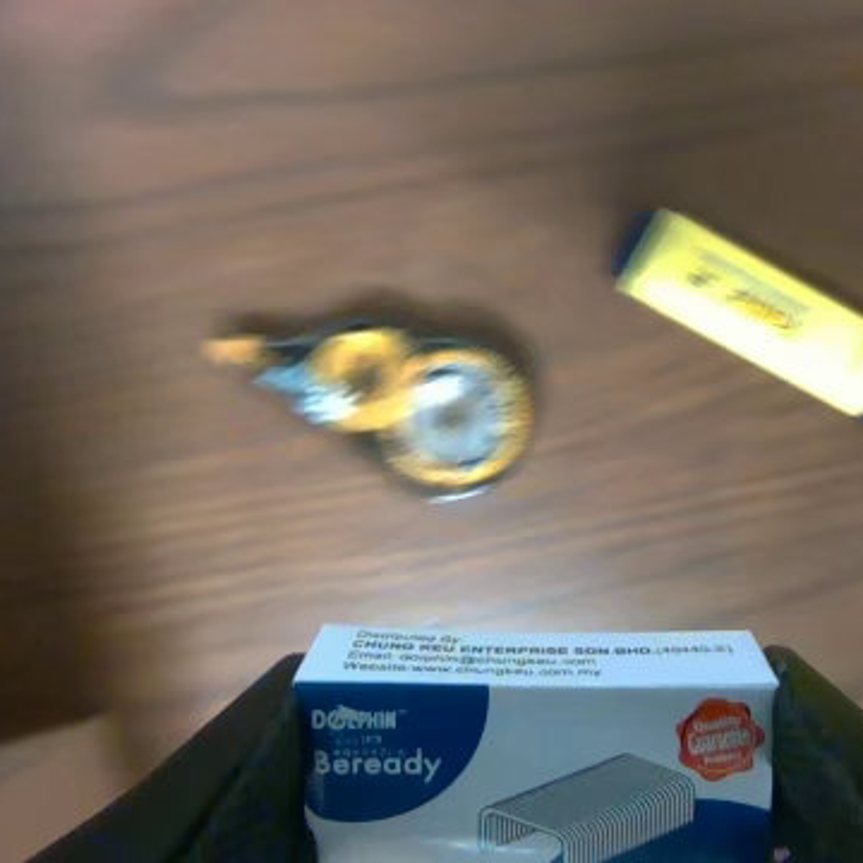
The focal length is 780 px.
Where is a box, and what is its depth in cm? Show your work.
Position in the image: (511, 746)
Opposite edges: (308, 744), (768, 744)
Size in pixels = 768 − 308 = 460 px
Actual size ≈ 4.8 cm
Distance from the camera = focal length × actual size / size in pixels = 780 × 4.8 / 460 = 8.1 cm
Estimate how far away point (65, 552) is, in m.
0.251
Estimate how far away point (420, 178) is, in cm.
23.7
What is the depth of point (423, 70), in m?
0.236
